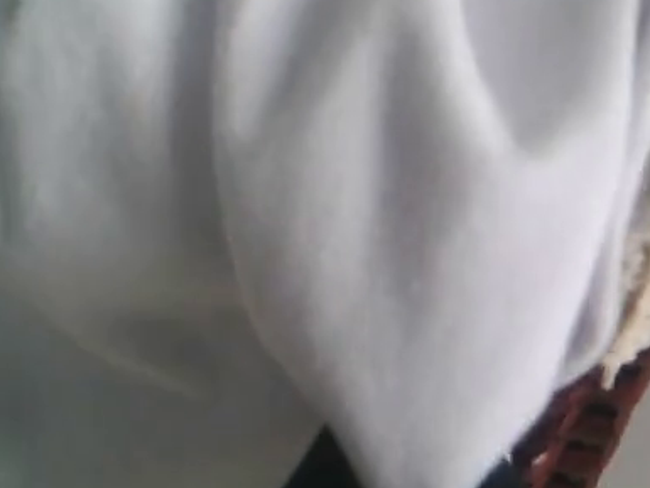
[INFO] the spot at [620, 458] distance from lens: 18.9 inches
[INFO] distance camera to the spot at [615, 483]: 19.4 inches
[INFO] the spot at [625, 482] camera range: 19.2 inches
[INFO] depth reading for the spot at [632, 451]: 18.6 inches
